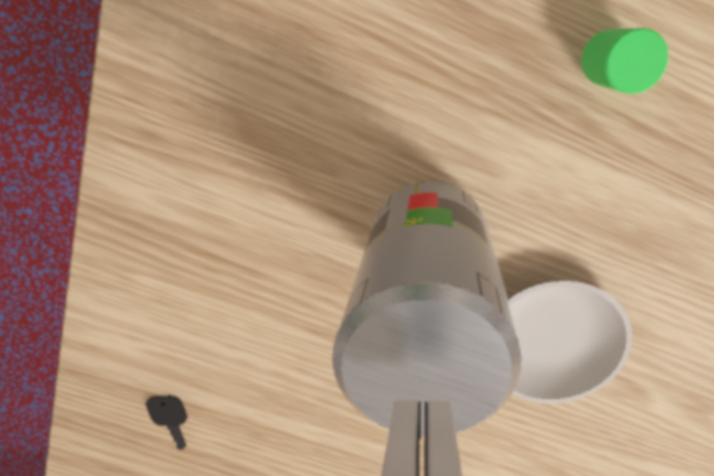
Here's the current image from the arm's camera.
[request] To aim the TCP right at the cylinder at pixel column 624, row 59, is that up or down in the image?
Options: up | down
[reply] up
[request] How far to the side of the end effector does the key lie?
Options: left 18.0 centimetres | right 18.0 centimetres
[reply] left 18.0 centimetres
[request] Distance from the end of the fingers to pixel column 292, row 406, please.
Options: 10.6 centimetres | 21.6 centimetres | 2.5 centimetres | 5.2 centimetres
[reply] 21.6 centimetres
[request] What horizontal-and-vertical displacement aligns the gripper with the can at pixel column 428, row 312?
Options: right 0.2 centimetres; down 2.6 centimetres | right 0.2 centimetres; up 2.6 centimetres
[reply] right 0.2 centimetres; up 2.6 centimetres
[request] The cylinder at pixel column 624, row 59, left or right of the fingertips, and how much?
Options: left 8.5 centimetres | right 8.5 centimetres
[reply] right 8.5 centimetres
